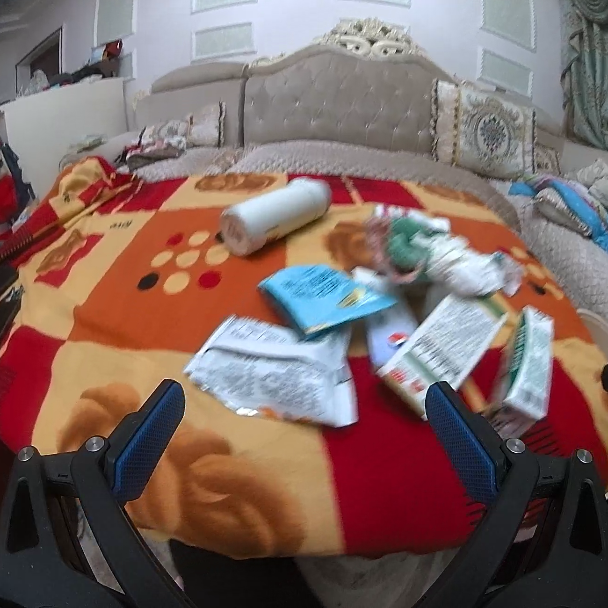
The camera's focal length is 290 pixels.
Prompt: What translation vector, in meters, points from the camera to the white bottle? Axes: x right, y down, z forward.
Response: [-0.035, -0.104, 0.341]

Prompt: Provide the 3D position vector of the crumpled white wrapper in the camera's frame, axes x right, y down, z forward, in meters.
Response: [-0.019, 0.044, 0.193]

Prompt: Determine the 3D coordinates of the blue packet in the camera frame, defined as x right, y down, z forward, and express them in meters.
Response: [0.014, -0.005, 0.245]

